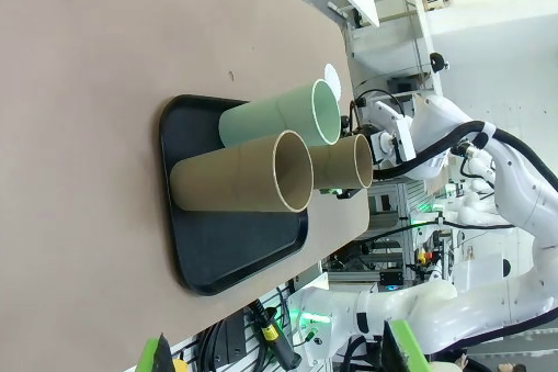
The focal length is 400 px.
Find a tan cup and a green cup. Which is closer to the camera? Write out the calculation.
Tan cup: at (262, 173), depth ~ 38.7 cm
Green cup: at (306, 110), depth ~ 47.7 cm
Depths: 38.7 < 47.7
Answer: tan cup
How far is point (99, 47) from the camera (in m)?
0.402
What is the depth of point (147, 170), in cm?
45.2
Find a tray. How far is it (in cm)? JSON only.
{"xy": [220, 247], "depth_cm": 54.8}
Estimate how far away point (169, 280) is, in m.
0.463
